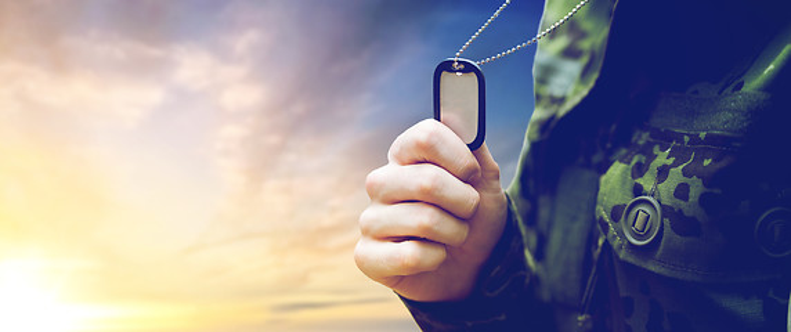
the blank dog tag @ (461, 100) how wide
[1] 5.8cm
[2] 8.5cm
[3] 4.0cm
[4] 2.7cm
[4] 2.7cm
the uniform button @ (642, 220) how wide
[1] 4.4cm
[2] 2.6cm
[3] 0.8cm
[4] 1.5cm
[2] 2.6cm
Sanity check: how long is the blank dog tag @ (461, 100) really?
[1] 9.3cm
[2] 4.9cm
[2] 4.9cm
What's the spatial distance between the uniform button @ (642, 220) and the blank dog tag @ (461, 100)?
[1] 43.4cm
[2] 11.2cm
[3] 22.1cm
[2] 11.2cm
